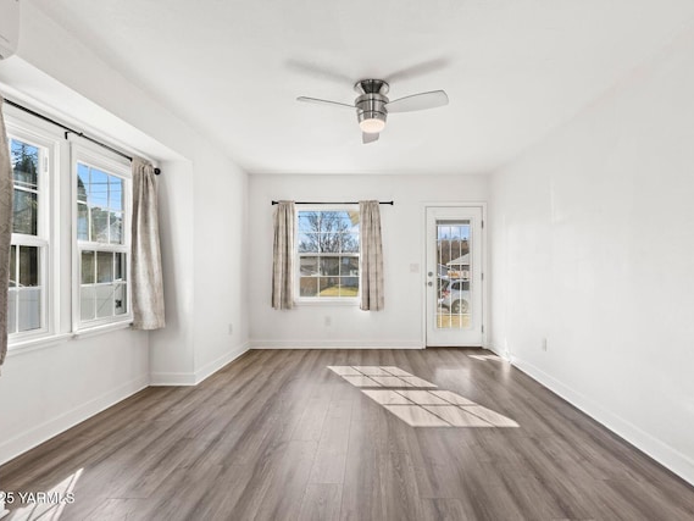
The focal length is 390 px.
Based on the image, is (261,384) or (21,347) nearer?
(21,347)

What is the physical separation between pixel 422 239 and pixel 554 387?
2.64 m

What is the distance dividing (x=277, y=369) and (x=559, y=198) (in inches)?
138

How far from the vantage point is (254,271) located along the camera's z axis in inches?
223

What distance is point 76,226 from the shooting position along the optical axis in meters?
3.02

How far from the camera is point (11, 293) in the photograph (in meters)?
2.57

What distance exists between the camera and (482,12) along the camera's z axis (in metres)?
2.03

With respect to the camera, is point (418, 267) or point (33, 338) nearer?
point (33, 338)

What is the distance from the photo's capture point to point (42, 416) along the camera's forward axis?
2676mm

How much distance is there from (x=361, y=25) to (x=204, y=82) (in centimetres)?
133

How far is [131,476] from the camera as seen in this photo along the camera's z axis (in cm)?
223

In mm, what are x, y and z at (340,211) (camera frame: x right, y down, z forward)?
(-84, -723, 5713)

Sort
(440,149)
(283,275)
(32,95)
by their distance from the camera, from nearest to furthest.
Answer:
(32,95)
(440,149)
(283,275)

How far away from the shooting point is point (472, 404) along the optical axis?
331cm

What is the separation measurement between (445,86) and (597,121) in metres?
1.27

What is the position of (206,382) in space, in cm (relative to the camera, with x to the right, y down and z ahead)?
(-144, 126, 403)

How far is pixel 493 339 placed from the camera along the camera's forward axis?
5.44 metres

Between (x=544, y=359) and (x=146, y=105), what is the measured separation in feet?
14.2

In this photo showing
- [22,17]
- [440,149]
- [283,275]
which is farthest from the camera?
[283,275]

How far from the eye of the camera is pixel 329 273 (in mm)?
5738

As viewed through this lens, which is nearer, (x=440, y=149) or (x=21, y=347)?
(x=21, y=347)

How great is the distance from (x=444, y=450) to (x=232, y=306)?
11.1 feet

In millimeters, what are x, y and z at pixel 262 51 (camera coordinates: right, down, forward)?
(-525, -1308, 2433)
